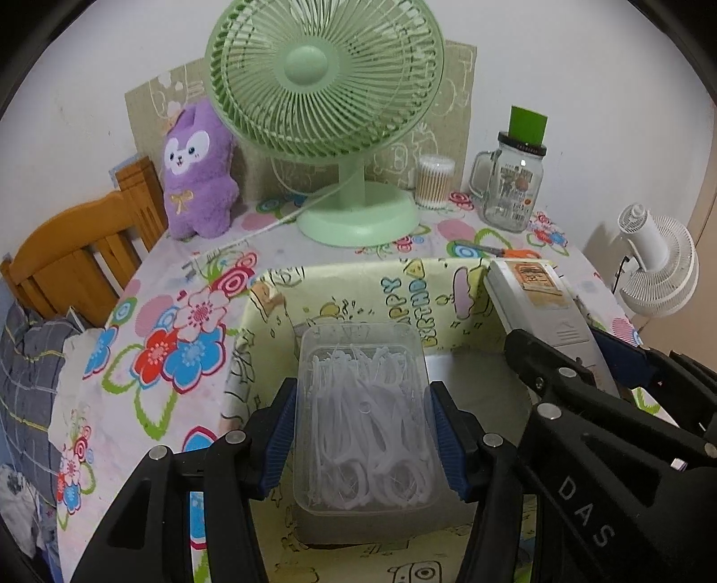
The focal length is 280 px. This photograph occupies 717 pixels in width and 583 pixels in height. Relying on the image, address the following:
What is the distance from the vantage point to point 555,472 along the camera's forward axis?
41mm

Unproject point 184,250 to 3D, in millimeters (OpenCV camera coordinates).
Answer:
(-266, -95, 346)

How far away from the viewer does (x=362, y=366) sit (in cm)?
12.1

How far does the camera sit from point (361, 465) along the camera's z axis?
3.63 inches

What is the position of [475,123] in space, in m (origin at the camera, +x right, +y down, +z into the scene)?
(0.195, -0.323, 0.360)

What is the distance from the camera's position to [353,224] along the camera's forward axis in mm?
328

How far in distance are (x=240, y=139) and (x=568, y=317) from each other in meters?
0.314

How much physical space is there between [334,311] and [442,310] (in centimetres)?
6.9

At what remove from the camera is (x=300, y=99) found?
0.169m

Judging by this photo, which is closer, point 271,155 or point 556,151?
point 271,155

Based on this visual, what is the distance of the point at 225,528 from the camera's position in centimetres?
3.9

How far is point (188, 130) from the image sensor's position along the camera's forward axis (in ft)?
0.910

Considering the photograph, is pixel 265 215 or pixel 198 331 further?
pixel 265 215

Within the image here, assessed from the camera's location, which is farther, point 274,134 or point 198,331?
point 198,331

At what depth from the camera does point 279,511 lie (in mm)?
101

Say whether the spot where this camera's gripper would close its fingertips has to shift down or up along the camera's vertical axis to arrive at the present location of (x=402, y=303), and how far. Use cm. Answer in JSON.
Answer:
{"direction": "up", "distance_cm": 4.0}

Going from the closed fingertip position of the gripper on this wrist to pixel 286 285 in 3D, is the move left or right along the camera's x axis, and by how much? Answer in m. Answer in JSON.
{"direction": "left", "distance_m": 0.042}

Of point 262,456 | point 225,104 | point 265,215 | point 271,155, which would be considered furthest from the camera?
point 265,215

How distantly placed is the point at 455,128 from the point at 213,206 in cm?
40.3

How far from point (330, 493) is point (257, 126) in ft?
0.894

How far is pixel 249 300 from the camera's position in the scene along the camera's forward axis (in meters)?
0.132

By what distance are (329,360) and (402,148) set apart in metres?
0.413

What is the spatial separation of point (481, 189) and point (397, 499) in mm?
451

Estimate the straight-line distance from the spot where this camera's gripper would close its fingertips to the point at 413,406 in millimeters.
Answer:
31

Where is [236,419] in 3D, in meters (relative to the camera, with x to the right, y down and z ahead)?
(-0.049, 0.042, 0.095)

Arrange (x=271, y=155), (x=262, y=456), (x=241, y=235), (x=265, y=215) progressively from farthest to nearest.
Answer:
1. (x=265, y=215)
2. (x=241, y=235)
3. (x=271, y=155)
4. (x=262, y=456)

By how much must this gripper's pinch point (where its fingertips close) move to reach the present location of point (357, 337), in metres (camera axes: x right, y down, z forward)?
(-0.001, -0.023, 0.000)
